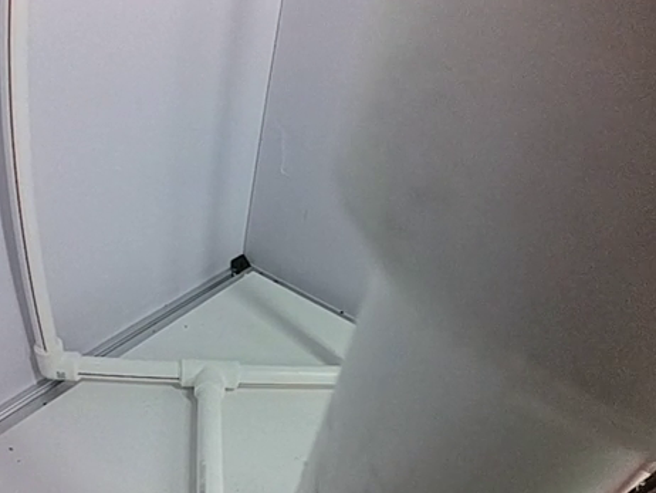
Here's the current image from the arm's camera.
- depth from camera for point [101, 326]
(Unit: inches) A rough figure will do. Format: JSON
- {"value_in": 21}
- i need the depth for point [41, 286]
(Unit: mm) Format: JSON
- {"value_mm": 444}
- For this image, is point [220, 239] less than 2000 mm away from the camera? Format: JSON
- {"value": true}
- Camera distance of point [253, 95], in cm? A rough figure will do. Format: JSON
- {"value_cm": 67}
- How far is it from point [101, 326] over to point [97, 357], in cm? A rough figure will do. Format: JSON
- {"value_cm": 4}
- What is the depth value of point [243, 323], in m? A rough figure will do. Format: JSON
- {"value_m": 0.60}
